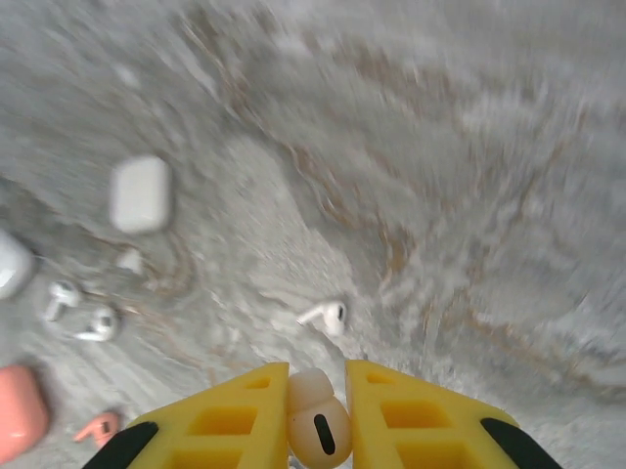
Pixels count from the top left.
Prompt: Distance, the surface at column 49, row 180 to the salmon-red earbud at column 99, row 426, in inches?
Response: 8.4 in

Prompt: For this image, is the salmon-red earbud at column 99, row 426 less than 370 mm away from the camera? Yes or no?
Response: yes

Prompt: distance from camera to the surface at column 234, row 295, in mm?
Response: 268 mm

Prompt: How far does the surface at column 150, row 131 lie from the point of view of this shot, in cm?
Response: 32.6 cm

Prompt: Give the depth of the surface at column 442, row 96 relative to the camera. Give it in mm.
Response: 281 mm

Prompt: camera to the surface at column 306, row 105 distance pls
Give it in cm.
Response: 30.2 cm

